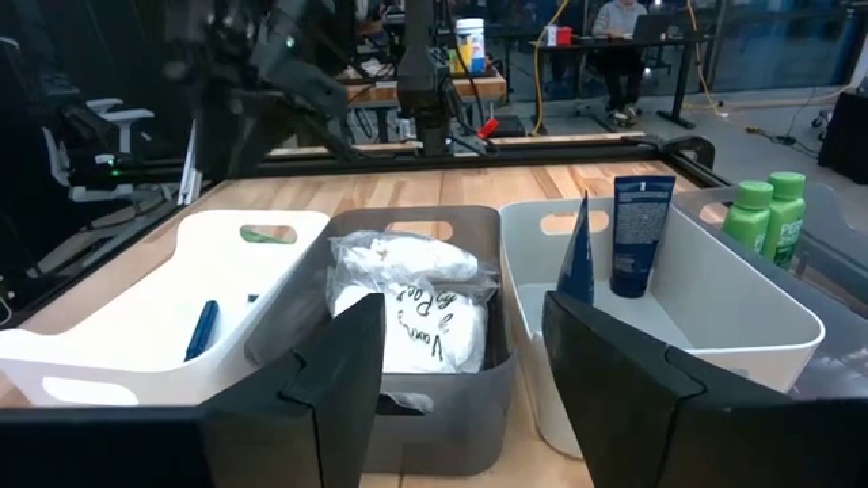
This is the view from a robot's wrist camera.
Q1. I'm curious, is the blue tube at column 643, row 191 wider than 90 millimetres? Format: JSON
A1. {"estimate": false}

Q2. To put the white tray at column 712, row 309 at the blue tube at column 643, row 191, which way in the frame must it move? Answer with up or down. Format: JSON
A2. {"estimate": "up"}

